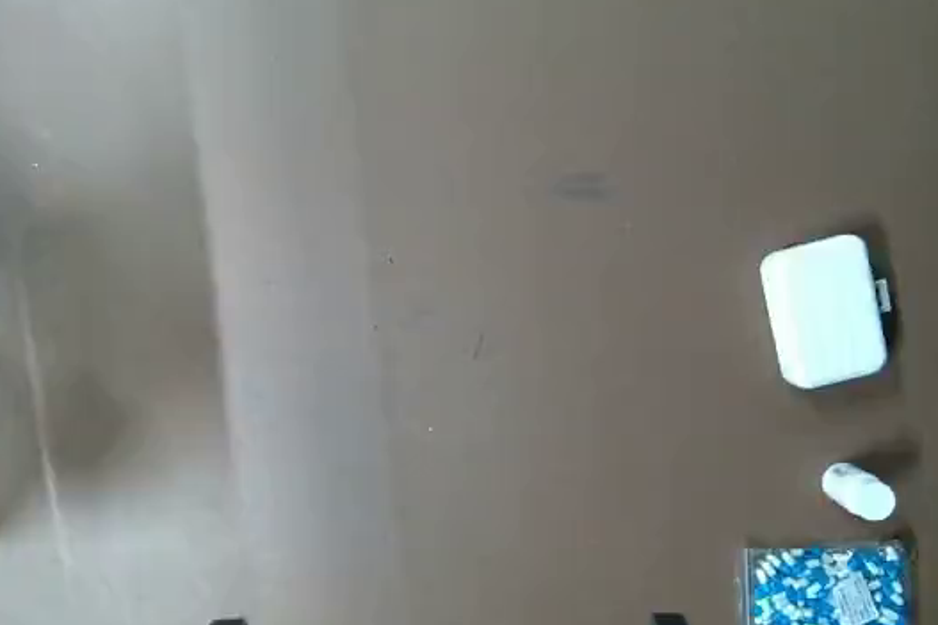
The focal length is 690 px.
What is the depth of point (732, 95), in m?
0.531
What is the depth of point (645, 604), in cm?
58.2
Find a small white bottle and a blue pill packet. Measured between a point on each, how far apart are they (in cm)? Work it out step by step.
Small white bottle: at (853, 488), depth: about 52.3 cm
Blue pill packet: at (824, 592), depth: about 56.5 cm
Gap in the image plane: about 9.2 cm
Depth gap = 56.5 - 52.3 = 4.2 cm
Total distance = sqrt(gap in the image plane^2 + depth gap^2) = sqrt(9.2^2 + 4.2^2) = 10.1 cm
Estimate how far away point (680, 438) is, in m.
0.565
